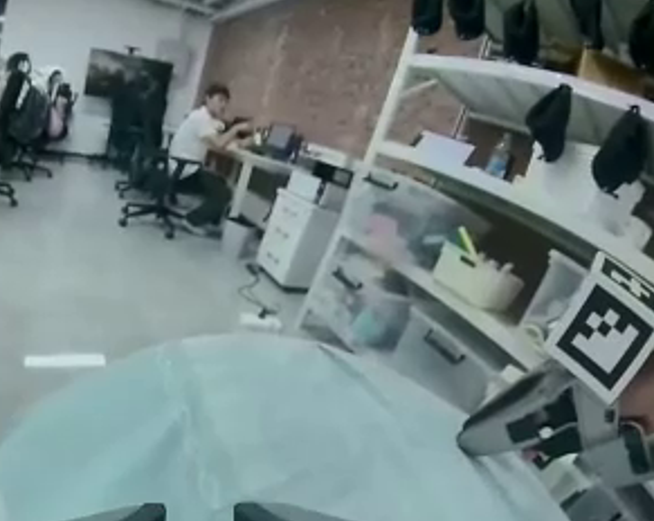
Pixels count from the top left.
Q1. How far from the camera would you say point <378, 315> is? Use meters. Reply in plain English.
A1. About 1.50 m from the camera.

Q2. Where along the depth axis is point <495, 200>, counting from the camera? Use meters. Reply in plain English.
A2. Roughly 1.66 m from the viewpoint.

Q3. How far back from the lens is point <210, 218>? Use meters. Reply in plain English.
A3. Somewhere near 2.65 m.

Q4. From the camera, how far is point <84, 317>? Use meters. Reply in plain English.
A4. Point <84, 317> sits about 1.14 m away.

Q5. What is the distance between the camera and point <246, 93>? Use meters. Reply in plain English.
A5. I'd say 3.91 m.

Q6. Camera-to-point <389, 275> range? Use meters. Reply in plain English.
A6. Somewhere near 1.74 m.

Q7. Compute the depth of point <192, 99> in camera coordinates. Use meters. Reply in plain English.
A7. Estimated at 4.66 m.

